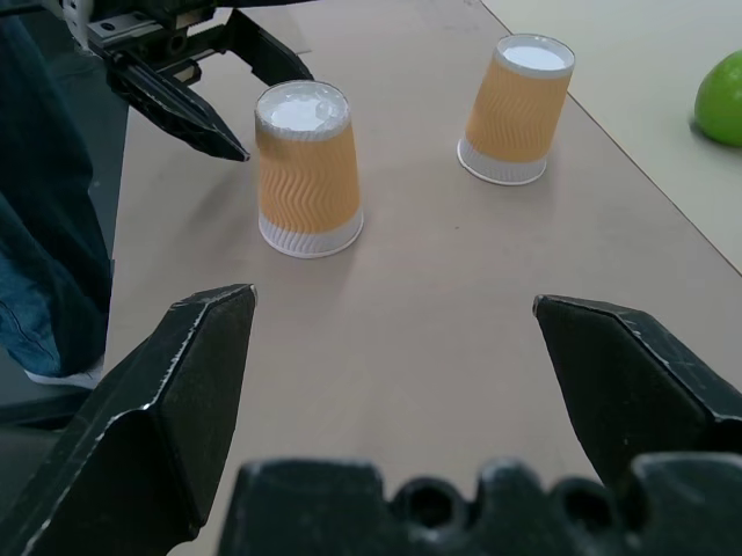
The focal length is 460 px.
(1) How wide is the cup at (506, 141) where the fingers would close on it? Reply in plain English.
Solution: The cup at (506, 141) measures 6 cm across.
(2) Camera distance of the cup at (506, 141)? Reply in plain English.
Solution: In camera coordinates, the cup at (506, 141) has a depth of 32 cm.
